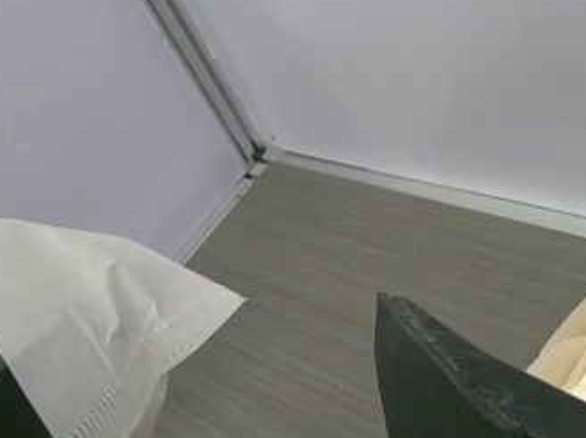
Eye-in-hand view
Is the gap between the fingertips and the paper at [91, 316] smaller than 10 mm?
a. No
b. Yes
a. No
